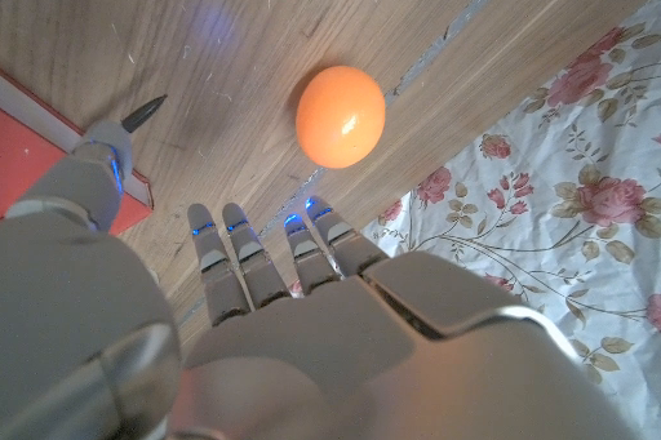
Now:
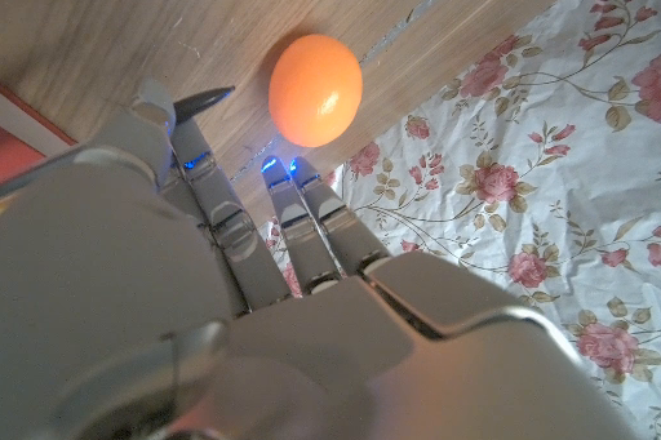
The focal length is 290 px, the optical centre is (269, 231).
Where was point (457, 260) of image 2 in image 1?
[563, 298]
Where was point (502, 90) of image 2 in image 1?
[607, 91]
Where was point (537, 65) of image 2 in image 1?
[656, 54]
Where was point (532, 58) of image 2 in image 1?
[648, 48]
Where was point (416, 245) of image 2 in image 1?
[504, 280]
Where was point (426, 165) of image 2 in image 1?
[510, 187]
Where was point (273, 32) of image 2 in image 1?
[295, 72]
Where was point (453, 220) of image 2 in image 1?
[552, 248]
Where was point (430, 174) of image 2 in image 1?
[515, 197]
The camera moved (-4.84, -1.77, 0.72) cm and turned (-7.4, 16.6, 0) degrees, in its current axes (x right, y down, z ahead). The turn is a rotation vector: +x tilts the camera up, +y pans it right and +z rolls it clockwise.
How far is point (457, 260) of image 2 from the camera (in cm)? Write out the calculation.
In image 1: (563, 298)
Lens distortion: small
Without the rotation = (563, 298) rotated by (7.4, -16.6, 0) degrees = (425, 250)
Parallax in x = 425 − 457 = -32 px
Pixels from centre = 425 − 269 = 156 px
Depth = (focal length × move right − pixels from centre × move ahead) ÷ parallax = (290 × (-4.84) − 156 × 0.72) ÷ (-32) = (-1403.6 − 112.32) ÷ (-32) = -1515.92 ÷ (-32) = 47.4 cm
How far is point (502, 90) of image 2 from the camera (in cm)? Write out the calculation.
In image 1: (607, 91)
Lens distortion: small, but non-square pixels can throw off triangulation
Depth ≈ 43.8 cm
